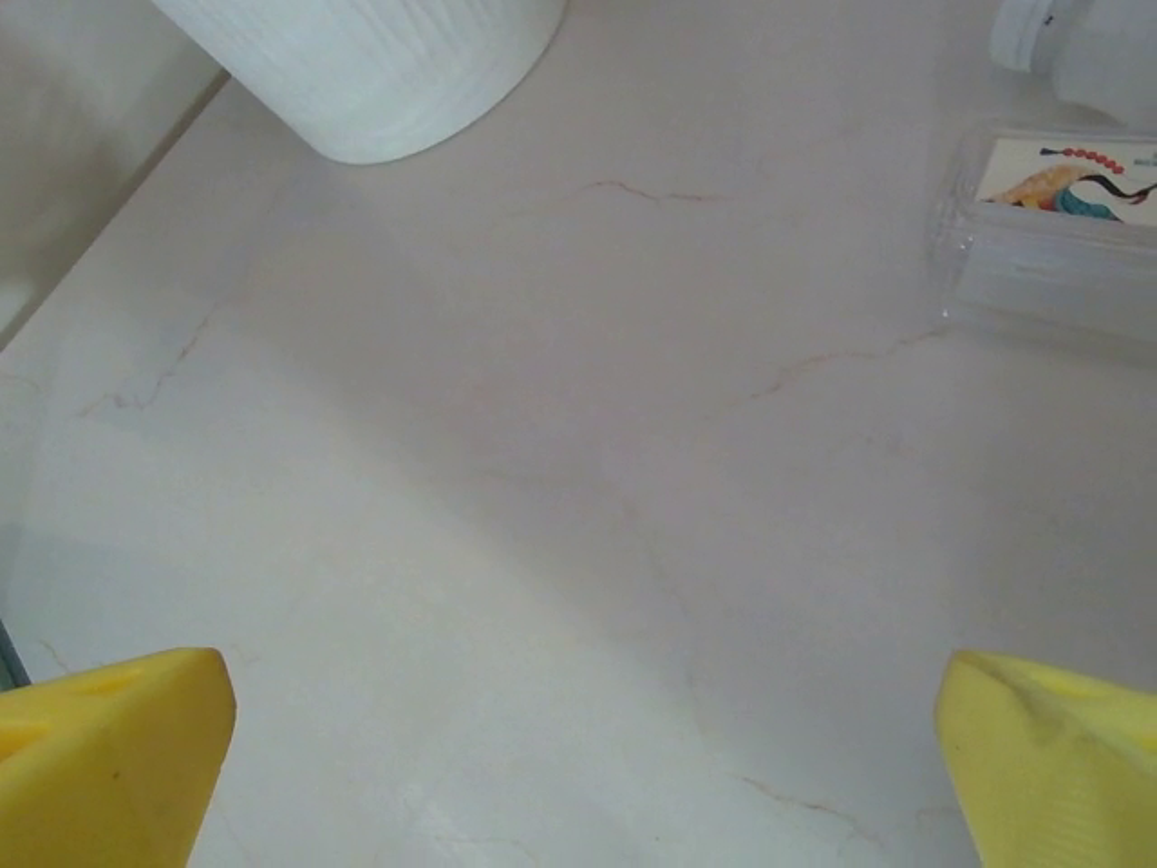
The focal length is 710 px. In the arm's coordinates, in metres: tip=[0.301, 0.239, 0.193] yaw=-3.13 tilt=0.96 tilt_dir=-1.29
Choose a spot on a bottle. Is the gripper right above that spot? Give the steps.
Bottle: at (1091, 46)
Going straight down, the gripper lands at: (772, 740)
Error right in the picture ≈ 0.143 m
Error up in the picture ≈ 0.223 m
Picture right, in the arm's axes = (cos(yaw), sin(yaw)) = (cos(-3.13), sin(-3.13)) = (-1.000, -0.012)
Picture up, in the arm's axes = (-sin(yaw), cos(yaw)) = (0.012, -1.000)
Move = error right * picture right + error up * picture up = 0.143 * (-1.000, -0.012) + 0.223 * (0.012, -1.000) = (-0.140, -0.225) m
Target = tip + move = (0.301, 0.239) + (-0.140, -0.225) = (0.161, 0.014) m
Length of the move = sqrt((-0.140)^2 + (-0.225)^2) = 0.265 m
Lined up (within 0.02 m)? 0.265 >= 0.02, so no
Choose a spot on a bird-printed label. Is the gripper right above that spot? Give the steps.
Bird-printed label: at (1103, 179)
Going straight down, the gripper lands at: (772, 740)
Error right in the picture ≈ 0.125 m
Error up in the picture ≈ 0.154 m
Picture right, in the arm's axes = (cos(yaw), sin(yaw)) = (cos(-3.13), sin(-3.13)) = (-1.000, -0.012)
Picture up, in the arm's axes = (-sin(yaw), cos(yaw)) = (0.012, -1.000)
Move = error right * picture right + error up * picture up = 0.125 * (-1.000, -0.012) + 0.154 * (0.012, -1.000) = (-0.123, -0.155) m
Target = tip + move = (0.301, 0.239) + (-0.123, -0.155) = (0.178, 0.084) m
Length of the move = sqrt((-0.123)^2 + (-0.155)^2) = 0.198 m
Lined up (within 0.02 m)? 0.198 >= 0.02, so no
